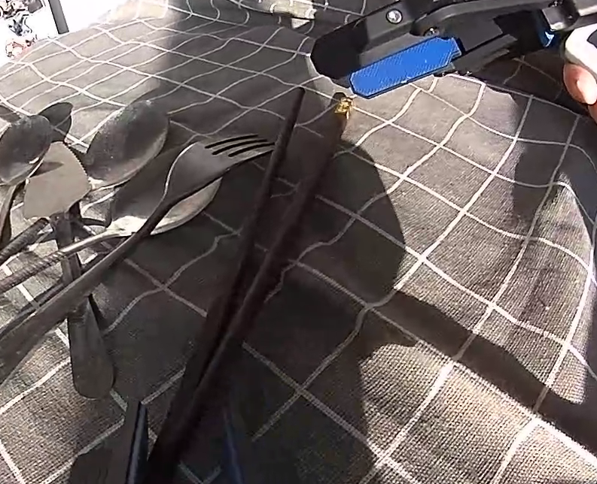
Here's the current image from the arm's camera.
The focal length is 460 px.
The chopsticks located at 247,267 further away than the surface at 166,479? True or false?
true
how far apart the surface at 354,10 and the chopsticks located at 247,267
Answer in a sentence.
The direct distance between the surface at 354,10 and the chopsticks located at 247,267 works out to 264 millimetres.
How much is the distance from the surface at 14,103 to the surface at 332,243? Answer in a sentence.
The Euclidean distance from the surface at 14,103 to the surface at 332,243 measures 280 millimetres.
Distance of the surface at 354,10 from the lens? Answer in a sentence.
The camera's distance to the surface at 354,10 comes out to 336 millimetres.
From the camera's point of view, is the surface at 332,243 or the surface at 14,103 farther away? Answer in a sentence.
Out of the surface at 14,103 and the surface at 332,243, the one further from the camera is the surface at 14,103.
